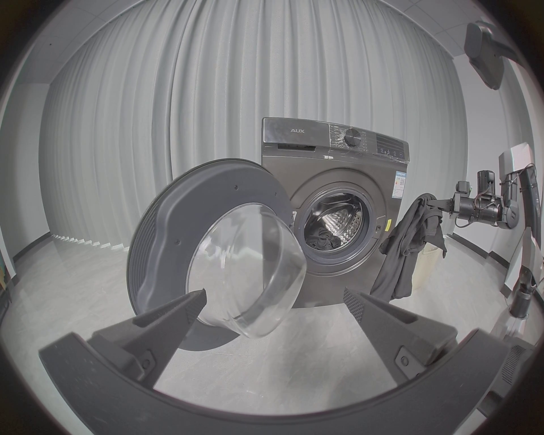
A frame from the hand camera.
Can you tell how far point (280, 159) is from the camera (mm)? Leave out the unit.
450
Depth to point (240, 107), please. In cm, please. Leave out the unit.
81.6
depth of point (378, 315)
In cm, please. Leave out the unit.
5.9
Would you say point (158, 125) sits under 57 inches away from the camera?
yes
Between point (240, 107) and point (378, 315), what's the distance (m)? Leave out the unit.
1.113
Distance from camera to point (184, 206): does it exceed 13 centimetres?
yes
